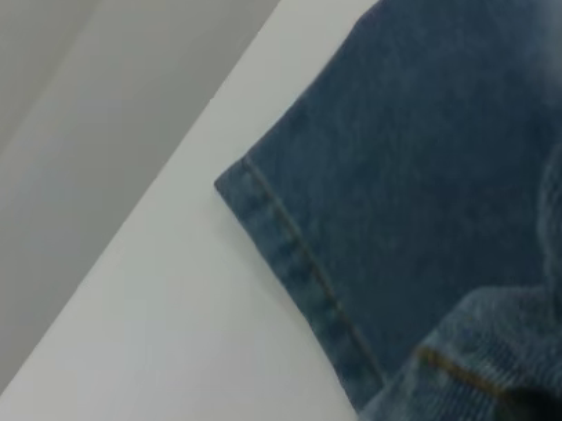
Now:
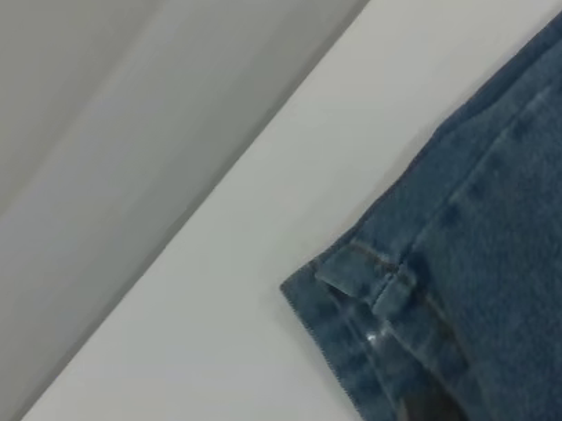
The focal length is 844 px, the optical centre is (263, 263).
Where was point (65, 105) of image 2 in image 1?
[29, 69]
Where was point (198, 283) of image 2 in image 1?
[166, 230]
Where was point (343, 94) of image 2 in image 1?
[291, 37]
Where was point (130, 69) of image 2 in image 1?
[89, 32]
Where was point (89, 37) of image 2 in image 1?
[44, 1]
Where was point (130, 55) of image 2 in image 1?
[87, 18]
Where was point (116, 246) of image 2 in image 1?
[93, 208]
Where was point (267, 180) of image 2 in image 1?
[225, 126]
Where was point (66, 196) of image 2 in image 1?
[40, 160]
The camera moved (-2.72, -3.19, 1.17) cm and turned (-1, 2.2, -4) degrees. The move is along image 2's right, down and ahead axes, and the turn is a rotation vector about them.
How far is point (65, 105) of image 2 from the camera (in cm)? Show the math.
In image 1: (29, 69)
Lens distortion: small
Corrected for the turn = (29, 69) rotated by (1, -2.2, 4) degrees = (8, 34)
Disparity in y = 34 − 105 = -71 px
Pixels from centre = 34 − 263 = -229 px
Depth = (focal length × move down − pixels from centre × move ahead) / disparity = (844 × (-3.19) − (-229) × 1.17) / (-71) = (-2692.36 − (-267.93)) / (-71) = -2424.43 / (-71) = 34.1 cm
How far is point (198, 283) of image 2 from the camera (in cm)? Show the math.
In image 1: (166, 230)
Lens distortion: small
Corrected for the turn = (166, 230) rotated by (1, -2.2, 4) degrees = (136, 207)
Disparity in y = 207 − 283 = -76 px
Pixels from centre = 207 − 263 = -56 px
Depth = (focal length × move down − pixels from centre × move ahead) / disparity = (844 × (-3.19) − (-56) × 1.17) / (-76) = (-2692.36 − (-65.52)) / (-76) = -2626.84 / (-76) = 34.6 cm
